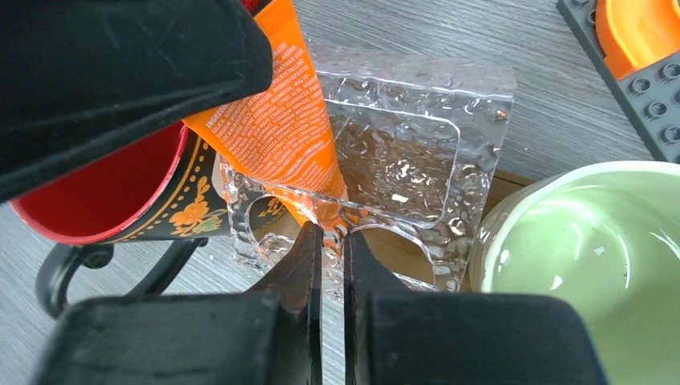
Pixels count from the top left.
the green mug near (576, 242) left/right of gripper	right
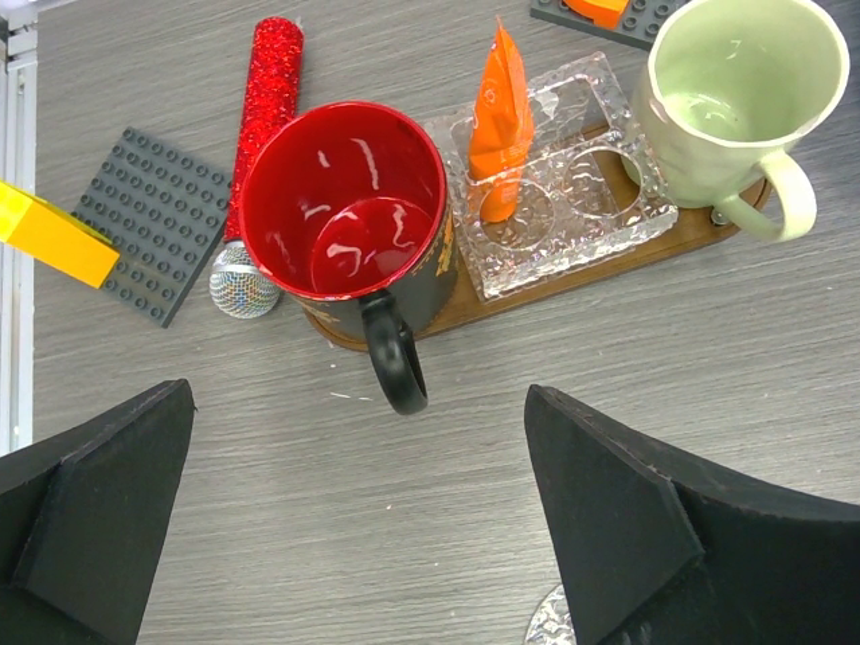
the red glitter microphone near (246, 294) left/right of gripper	left
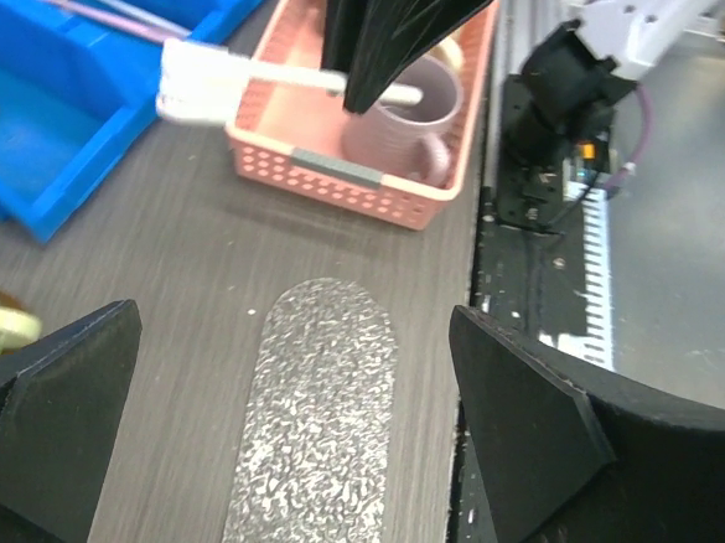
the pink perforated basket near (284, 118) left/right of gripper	left
